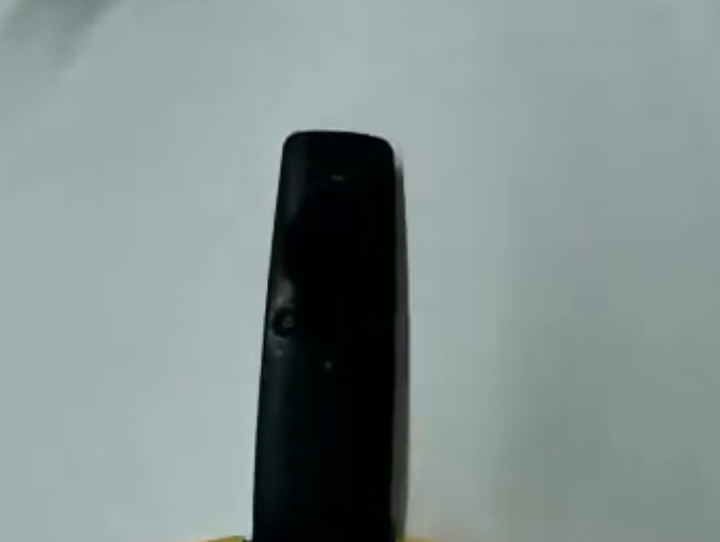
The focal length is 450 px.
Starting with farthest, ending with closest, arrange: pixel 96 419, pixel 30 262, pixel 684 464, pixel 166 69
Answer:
pixel 166 69
pixel 30 262
pixel 96 419
pixel 684 464

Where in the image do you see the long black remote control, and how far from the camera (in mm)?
(330,366), 119 mm

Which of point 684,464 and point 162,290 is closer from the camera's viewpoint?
point 684,464

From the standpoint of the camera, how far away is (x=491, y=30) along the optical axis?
0.569 ft

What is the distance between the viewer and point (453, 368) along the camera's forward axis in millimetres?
133

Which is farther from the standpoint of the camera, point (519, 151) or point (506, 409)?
point (519, 151)

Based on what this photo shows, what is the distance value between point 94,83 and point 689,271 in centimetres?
29.9

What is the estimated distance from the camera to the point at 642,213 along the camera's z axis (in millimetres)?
138

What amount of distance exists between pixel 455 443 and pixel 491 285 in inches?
1.97

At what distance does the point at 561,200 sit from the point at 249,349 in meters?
0.119

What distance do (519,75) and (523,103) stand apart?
0.015 meters

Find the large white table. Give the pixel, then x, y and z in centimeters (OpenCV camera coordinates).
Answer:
[644,239], at (10.0, -1.3, 13.5)

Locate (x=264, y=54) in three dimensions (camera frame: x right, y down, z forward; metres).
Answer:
(-0.042, -0.102, 0.188)

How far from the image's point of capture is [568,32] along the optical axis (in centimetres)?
16.8

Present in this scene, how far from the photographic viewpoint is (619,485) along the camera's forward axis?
0.368ft

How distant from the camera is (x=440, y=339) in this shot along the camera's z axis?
0.136 meters

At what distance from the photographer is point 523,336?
0.132 metres

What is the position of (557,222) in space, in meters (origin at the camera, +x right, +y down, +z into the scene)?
(0.067, -0.018, 0.142)

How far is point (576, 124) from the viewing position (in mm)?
153
